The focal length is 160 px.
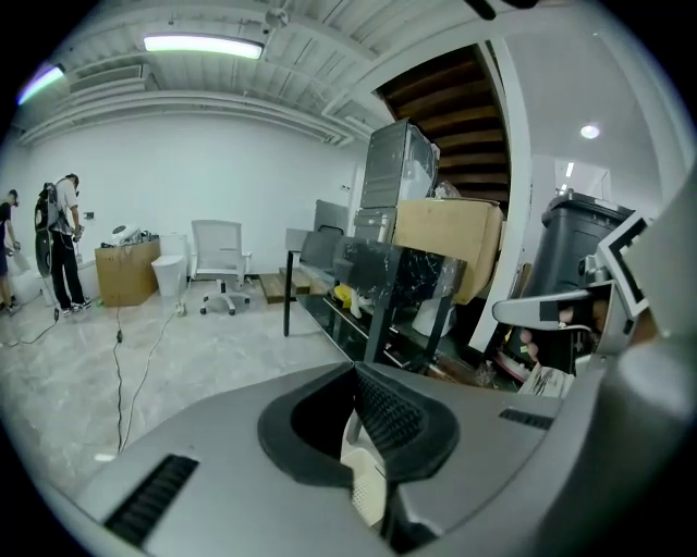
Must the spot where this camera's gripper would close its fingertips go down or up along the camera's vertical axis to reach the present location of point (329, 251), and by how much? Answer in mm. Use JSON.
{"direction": "up", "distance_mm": 155}

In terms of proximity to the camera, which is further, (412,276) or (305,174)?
(305,174)

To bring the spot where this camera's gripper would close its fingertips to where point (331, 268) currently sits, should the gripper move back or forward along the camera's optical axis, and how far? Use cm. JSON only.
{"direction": "forward", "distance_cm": 48.9}

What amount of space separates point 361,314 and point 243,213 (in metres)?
2.384

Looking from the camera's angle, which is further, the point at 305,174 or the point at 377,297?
the point at 305,174

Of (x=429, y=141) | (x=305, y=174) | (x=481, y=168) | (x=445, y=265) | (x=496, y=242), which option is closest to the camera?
(x=445, y=265)

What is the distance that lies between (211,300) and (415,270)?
7.164ft

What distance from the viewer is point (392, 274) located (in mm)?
368

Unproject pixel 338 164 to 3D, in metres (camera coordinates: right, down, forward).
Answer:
(-0.252, -2.178, 2.758)

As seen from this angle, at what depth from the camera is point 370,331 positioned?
1.492ft

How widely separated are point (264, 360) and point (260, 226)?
84.17 inches

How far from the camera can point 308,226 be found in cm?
282.4

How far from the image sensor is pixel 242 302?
171.6 cm

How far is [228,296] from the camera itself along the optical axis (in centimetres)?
153.5

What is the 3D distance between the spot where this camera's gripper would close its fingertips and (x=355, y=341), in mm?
757

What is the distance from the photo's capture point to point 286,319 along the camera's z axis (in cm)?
126.0

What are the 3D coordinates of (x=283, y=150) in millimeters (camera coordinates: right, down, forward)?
(-1103, -2098, 2169)

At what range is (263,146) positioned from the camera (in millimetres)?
1972

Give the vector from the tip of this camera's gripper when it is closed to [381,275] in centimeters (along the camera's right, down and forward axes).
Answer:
(6.6, -6.1, 28.8)

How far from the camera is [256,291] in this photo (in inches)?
83.41

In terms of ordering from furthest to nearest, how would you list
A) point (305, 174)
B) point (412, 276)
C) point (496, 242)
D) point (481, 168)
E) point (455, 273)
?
point (305, 174)
point (481, 168)
point (496, 242)
point (455, 273)
point (412, 276)

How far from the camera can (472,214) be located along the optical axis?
0.583 m

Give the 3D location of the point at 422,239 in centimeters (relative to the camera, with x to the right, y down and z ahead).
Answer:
(37.4, -20.7, 82.0)

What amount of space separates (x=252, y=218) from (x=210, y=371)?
2.235 m

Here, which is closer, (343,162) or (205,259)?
(205,259)

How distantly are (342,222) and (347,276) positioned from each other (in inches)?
105.50

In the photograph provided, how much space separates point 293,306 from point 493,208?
1971 millimetres
